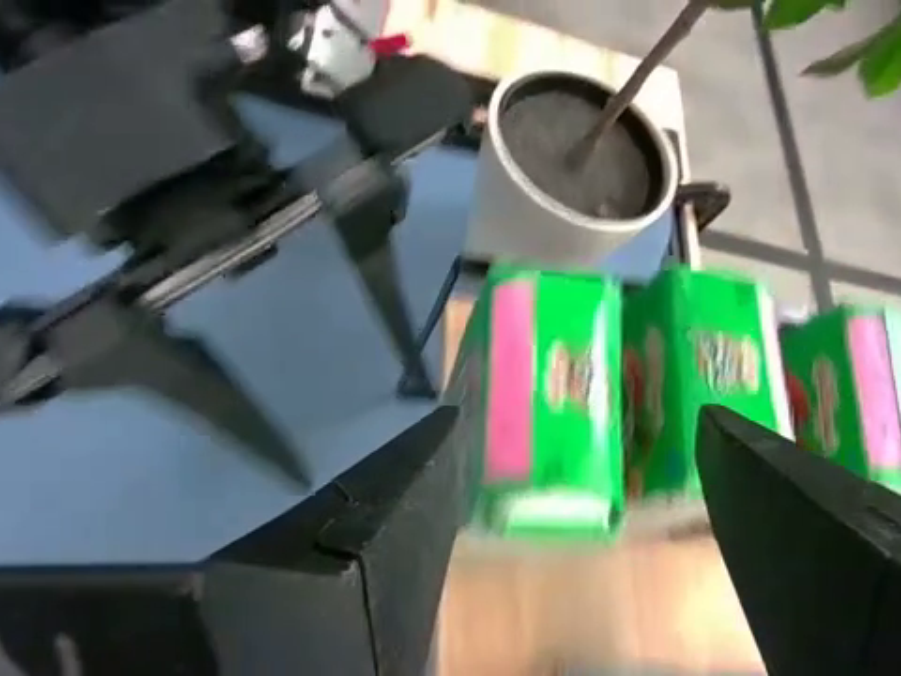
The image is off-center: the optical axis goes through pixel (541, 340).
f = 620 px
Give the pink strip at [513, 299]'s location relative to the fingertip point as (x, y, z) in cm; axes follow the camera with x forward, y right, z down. (4.7, -1.6, -2.8)
